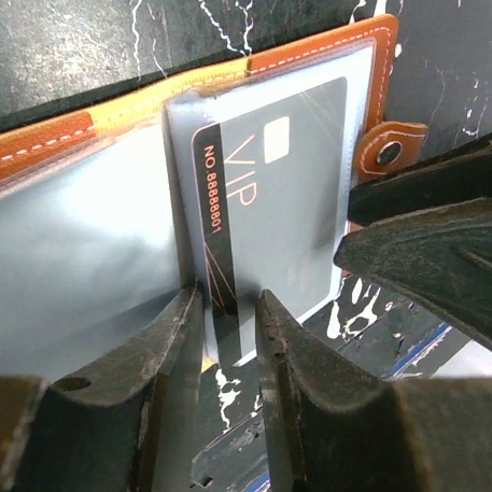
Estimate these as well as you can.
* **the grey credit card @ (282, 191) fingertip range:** 4 cm.
